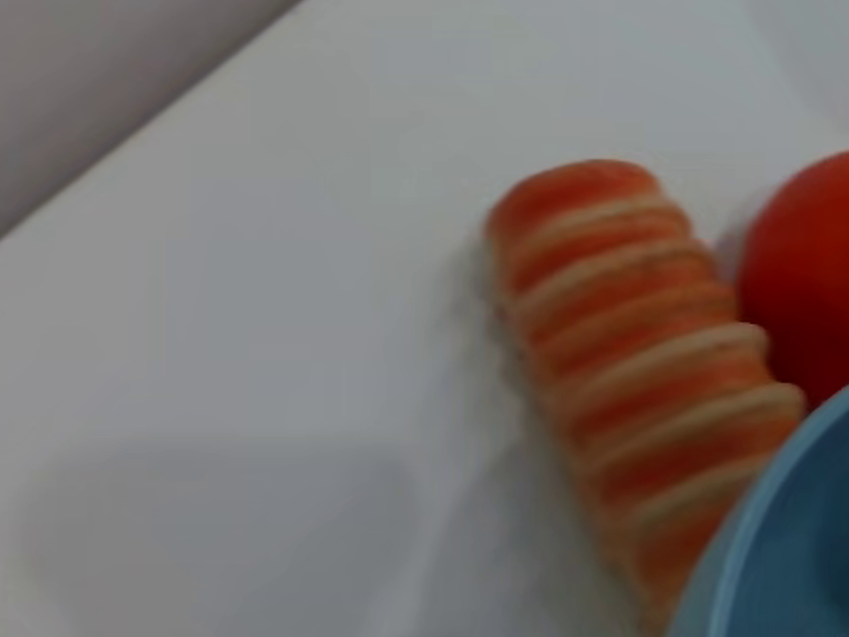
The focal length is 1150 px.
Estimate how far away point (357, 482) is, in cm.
32.1
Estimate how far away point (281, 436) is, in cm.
32.9
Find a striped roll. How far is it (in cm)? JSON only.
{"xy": [660, 399], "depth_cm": 29.2}
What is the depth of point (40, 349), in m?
0.348
